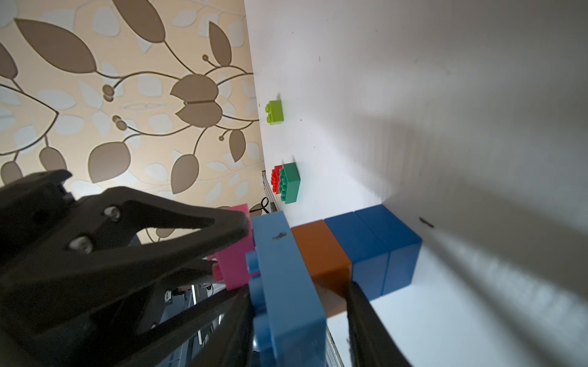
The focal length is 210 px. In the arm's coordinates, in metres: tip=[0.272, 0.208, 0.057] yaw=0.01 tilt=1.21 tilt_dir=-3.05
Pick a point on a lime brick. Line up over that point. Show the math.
Lime brick: pixel (275, 112)
Going straight down, the gripper lands at: (397, 260)
Offset right in the picture ≈ -0.266 m
Offset up in the picture ≈ 0.013 m
Picture right, in the arm's axes = (cos(yaw), sin(yaw)) = (cos(0.01), sin(0.01)) = (1.000, 0.010)
Picture up, in the arm's axes = (-sin(yaw), cos(yaw)) = (-0.010, 1.000)
Move = offset right · picture right + offset up · picture up = -0.266 · (1.000, 0.010) + 0.013 · (-0.010, 1.000) = (-0.266, 0.010) m
Goal = tip + move = (0.272, 0.208) + (-0.266, 0.010) = (0.006, 0.218) m
Length of the move = √((-0.266)² + 0.010²) = 0.266 m
Already lined up (within 0.02 m)? 0.266 ≥ 0.02, so no
